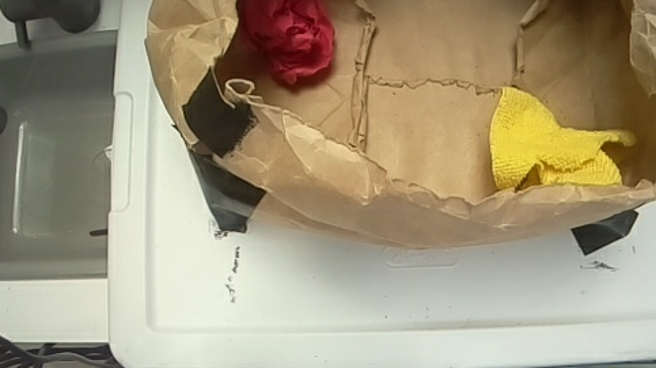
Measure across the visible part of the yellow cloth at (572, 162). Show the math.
Real size ≈ 7.2 cm
Edges: (489, 132), (619, 179)
Apparent size = √((619 − 489)² + (179 − 132)²) = 138 px
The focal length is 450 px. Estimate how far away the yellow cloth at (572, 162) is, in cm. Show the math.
Distance from the camera = focal length × real size / apparent size = 450 × 7.2 / 138 = 23.5 cm
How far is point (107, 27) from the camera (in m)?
0.322
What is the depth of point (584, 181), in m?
0.225
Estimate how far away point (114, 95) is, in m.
0.307
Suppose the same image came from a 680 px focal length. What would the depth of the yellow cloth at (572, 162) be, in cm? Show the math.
Distance from the camera = focal length × real size / apparent size = 680 × 7.2 / 138 = 35.5 cm
